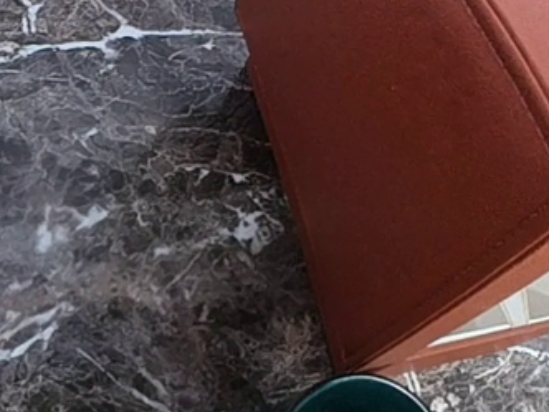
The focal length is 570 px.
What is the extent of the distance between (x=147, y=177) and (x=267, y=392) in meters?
0.136

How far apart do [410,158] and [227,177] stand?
0.185 m

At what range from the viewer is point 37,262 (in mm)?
264

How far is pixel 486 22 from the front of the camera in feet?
0.417

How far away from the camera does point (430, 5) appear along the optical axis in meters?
0.144

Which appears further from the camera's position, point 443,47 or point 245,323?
point 245,323

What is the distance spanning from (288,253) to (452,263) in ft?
0.594

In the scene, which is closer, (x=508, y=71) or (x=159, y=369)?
(x=508, y=71)

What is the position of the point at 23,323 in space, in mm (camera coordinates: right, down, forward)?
(-118, 55, 246)

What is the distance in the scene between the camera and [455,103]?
0.470 ft

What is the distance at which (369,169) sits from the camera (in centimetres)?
20.1

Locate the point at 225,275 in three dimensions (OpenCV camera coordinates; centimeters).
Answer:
(-2.7, 3.8, 30.8)

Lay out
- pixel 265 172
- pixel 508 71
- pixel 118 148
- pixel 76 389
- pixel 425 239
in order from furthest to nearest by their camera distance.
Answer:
pixel 265 172 → pixel 118 148 → pixel 76 389 → pixel 425 239 → pixel 508 71

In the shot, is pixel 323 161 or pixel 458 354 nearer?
pixel 323 161

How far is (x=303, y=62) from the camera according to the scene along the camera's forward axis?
24.9 cm

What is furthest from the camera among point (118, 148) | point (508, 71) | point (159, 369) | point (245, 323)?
point (118, 148)

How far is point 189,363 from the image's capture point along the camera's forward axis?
0.898 feet

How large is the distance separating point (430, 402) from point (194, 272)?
0.544 feet

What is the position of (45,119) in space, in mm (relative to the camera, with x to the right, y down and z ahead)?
(-130, -52, 307)

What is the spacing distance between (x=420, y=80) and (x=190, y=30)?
0.274 m

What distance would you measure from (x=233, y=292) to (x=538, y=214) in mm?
206

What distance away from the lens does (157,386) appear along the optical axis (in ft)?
0.855

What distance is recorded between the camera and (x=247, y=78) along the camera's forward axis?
393mm
